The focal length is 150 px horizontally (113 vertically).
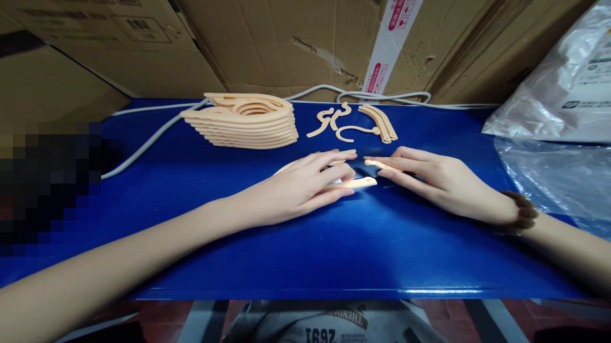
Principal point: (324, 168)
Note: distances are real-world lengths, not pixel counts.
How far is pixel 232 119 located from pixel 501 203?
309 millimetres

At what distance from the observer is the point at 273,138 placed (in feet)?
0.737

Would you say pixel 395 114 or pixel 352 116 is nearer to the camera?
pixel 352 116

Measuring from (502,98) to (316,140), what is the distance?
0.410m

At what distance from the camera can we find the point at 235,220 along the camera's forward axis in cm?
14.0

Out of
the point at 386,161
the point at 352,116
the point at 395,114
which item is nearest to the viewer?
the point at 386,161

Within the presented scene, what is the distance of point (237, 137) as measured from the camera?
8.71 inches

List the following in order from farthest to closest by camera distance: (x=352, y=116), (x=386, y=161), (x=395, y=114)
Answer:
(x=395, y=114) → (x=352, y=116) → (x=386, y=161)

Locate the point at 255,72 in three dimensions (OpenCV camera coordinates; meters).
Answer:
(-0.131, -0.243, 0.293)

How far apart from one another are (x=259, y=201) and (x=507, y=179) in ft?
1.152

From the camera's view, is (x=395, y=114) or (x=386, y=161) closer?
(x=386, y=161)

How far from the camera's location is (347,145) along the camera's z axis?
0.260 metres

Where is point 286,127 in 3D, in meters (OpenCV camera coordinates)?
(-0.053, -0.077, 0.212)

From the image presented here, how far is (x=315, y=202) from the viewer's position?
15.8 centimetres

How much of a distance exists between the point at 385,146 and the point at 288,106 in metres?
0.170

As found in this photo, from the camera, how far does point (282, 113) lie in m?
0.190

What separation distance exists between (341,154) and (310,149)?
0.084 meters

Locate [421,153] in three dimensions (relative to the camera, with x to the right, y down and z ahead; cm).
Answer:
(11.2, -2.4, 17.9)

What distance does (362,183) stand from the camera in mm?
177

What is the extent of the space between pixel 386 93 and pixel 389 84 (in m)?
0.019

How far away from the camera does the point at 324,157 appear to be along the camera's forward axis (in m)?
0.179

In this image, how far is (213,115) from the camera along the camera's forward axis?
0.190 m
